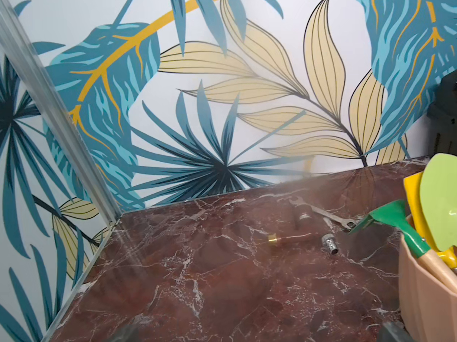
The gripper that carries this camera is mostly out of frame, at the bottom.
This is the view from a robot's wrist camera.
In the pointing direction, the distance still to close between the jaws and the metal wrench at column 326, row 214 is 0.36 metres.
The lateral move that lines the hand up with the green rake at column 391, row 217 is 0.14 metres right.
To grasp the metal wrench at column 326, row 214, the jaws have to slide right.
The z-distance from the camera to the green rake at column 391, row 217 is 0.26 metres.
